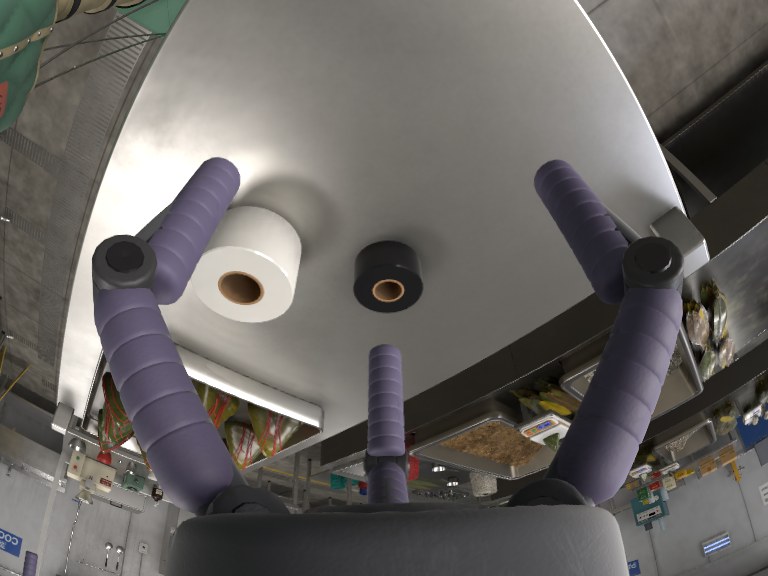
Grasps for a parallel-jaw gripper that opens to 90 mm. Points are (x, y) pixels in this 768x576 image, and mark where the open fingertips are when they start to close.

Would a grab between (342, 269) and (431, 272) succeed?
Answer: Yes

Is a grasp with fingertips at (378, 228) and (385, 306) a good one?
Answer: Yes

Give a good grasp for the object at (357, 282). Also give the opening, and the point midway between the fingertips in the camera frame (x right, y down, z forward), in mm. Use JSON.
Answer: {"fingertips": [[341, 273], [433, 268]], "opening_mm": 77, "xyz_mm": [3, -14, 327]}

